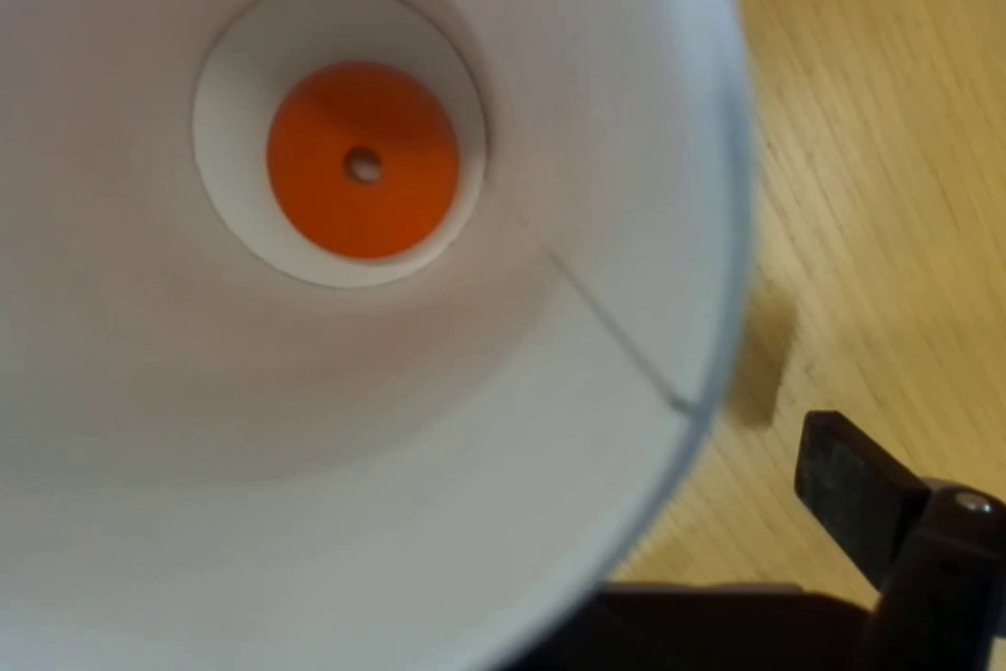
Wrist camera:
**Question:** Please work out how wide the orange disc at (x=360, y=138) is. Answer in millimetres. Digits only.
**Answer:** 38

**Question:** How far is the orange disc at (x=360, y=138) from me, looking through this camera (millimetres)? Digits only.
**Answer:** 134

